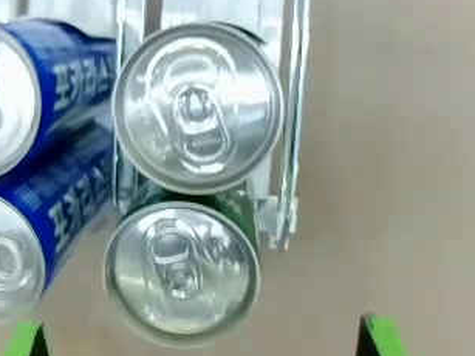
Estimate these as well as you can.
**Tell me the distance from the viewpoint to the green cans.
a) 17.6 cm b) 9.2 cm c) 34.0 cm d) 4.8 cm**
a) 17.6 cm

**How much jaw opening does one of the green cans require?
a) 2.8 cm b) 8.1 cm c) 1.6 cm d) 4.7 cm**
d) 4.7 cm

